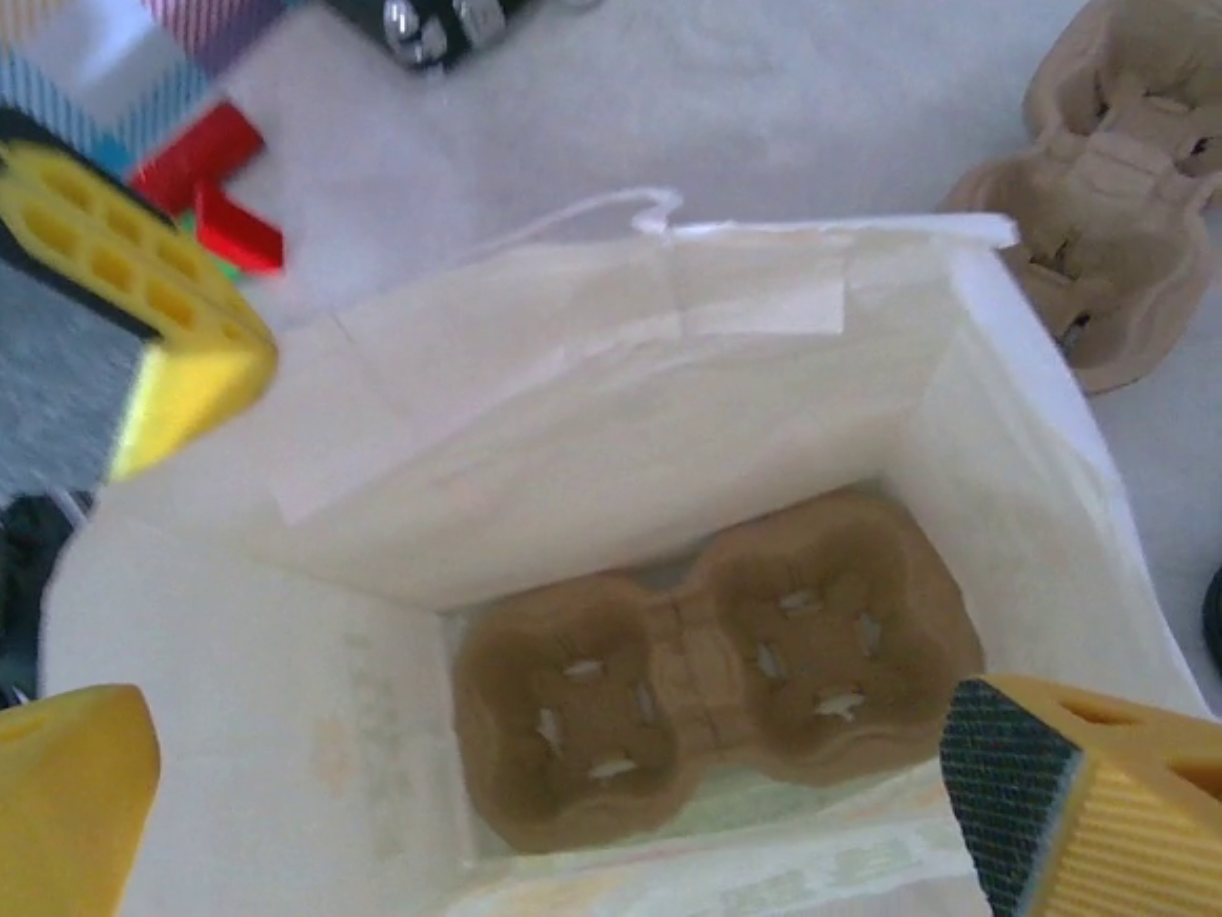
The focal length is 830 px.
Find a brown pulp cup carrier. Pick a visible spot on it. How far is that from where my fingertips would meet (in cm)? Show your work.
Where the fingertips would meet: pixel (551, 726), depth ~ 9.3 cm
Brown pulp cup carrier: pixel (1117, 180), depth ~ 35.3 cm
Ahead = object depth - fingertip depth = 35.3 - 9.3 = 26.0 cm
Right of the fingertips ~ 24.8 cm
Down from the fingertips ~ -13.6 cm
Distance = sqrt(ahead**2 + right**2 + down**2) = sqrt(26.0**2 + 24.8**2 + (-13.6)**2) = 38.4 cm
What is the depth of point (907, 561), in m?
0.33
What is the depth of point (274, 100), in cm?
58.5
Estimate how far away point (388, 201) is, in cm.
52.7
